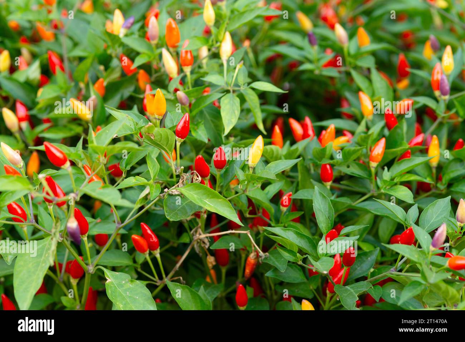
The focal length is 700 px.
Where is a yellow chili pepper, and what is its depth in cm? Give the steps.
Location: (255, 151)
Opposite edges: (251, 168), (260, 135)
Apparent size = √((260 − 251)² + (168 − 135)²) = 34 px
Actual size ≈ 2.4 cm
Distance = focal length × actual size / apparent size = 700 × 2.4 / 34 = 49.4 cm
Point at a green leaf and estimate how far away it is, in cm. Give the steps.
Location: (30, 272)
Opposite edges: (19, 309), (46, 237)
Apparent size = √((46 − 19)² + (309 − 237)²) = 77 px
Actual size ≈ 4.9 cm
Distance = focal length × actual size / apparent size = 700 × 4.9 / 77 = 44.5 cm
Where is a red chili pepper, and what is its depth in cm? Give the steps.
Location: (54, 191)
Opposite edges: (46, 176), (62, 206)
Apparent size = √((62 − 46)² + (206 − 176)²) = 34 px
Actual size ≈ 2.3 cm
Distance = focal length × actual size / apparent size = 700 × 2.3 / 34 = 47.4 cm
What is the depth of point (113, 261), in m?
0.54
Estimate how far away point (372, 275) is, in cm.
52.7
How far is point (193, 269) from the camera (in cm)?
59.8
